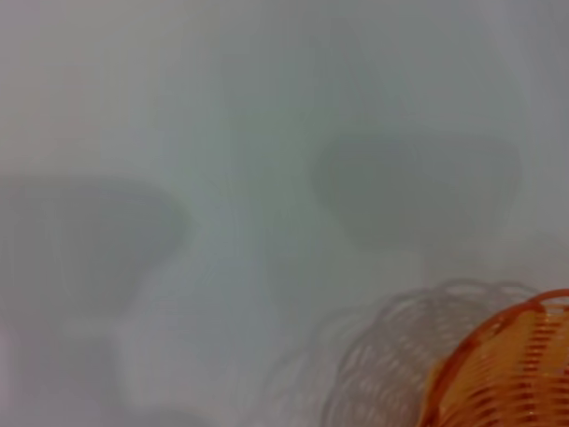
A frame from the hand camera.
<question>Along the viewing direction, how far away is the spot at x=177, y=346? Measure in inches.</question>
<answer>10.6 inches</answer>
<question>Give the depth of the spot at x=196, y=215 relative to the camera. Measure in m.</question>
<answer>0.285 meters</answer>
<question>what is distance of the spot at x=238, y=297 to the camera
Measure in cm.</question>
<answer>28.0 centimeters</answer>
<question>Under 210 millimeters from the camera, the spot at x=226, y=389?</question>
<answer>no</answer>
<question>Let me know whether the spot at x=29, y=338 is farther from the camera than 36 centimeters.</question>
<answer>no</answer>
